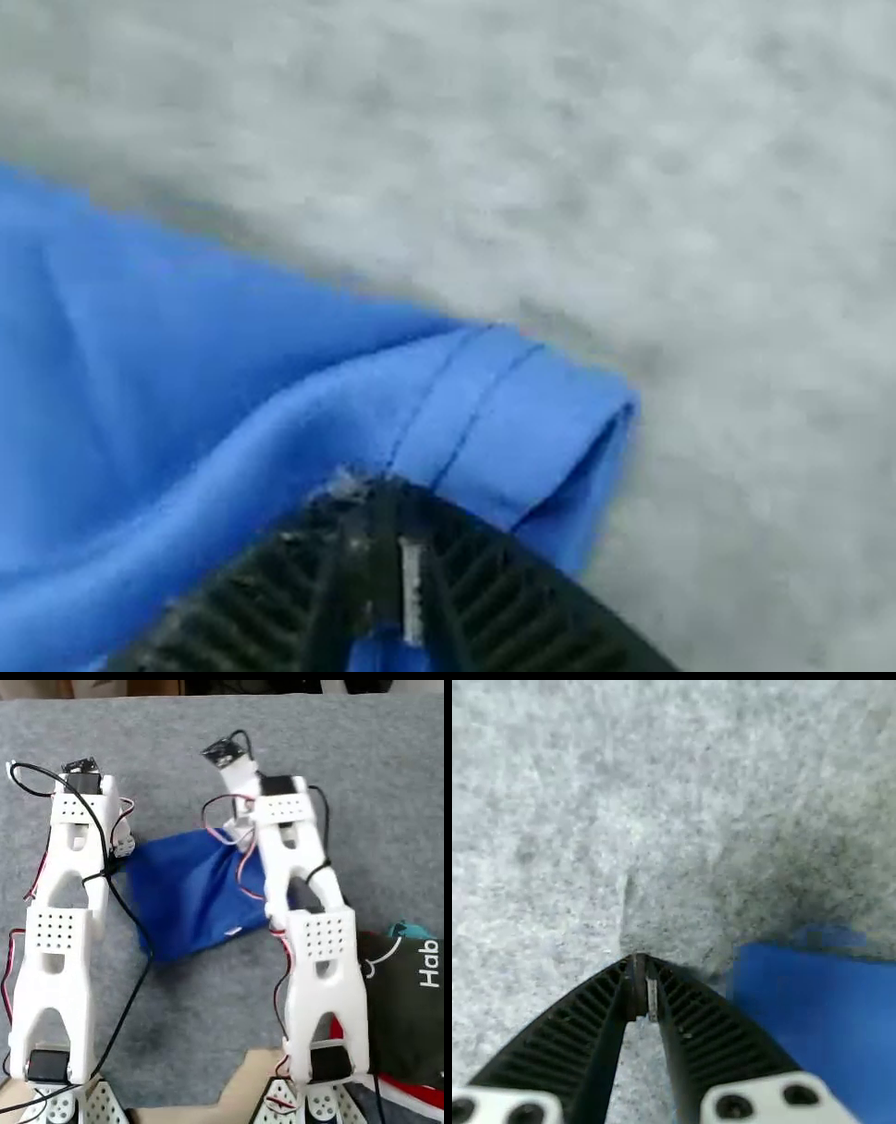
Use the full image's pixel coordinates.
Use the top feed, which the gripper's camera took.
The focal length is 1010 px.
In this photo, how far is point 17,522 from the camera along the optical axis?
116 mm

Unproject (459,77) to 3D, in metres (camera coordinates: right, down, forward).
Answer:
(0.001, -0.028, 0.112)

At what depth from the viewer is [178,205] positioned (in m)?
0.11

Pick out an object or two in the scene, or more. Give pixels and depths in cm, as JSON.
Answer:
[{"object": "blue shirt", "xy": [62, 413], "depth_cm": 11.5}]

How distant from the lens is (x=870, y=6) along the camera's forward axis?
112 millimetres

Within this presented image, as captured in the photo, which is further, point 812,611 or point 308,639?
point 812,611

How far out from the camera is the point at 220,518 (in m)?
0.12

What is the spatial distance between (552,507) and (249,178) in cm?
5.1

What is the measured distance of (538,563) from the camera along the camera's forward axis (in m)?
0.11

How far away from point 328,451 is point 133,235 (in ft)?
0.10

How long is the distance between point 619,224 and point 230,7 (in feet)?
0.16

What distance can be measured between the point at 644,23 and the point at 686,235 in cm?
2.4

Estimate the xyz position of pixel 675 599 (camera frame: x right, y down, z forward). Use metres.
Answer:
(0.028, 0.033, 0.126)

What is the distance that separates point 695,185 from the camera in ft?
0.38

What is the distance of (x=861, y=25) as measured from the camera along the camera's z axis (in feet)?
0.37

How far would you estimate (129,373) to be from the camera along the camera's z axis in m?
0.11
